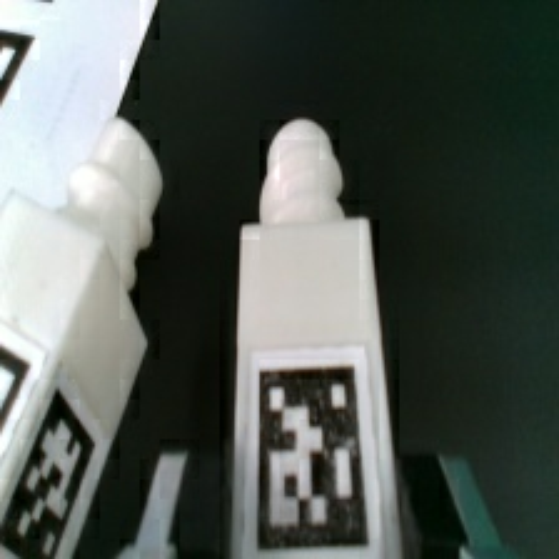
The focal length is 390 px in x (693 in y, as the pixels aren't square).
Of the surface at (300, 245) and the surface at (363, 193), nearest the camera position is the surface at (300, 245).
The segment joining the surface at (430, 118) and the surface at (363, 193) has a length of 3 centimeters.
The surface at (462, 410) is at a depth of 11 centimeters.
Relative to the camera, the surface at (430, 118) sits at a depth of 15 centimeters.
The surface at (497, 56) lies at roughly 16 centimeters from the camera.
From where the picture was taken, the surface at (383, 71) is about 16 centimeters away.
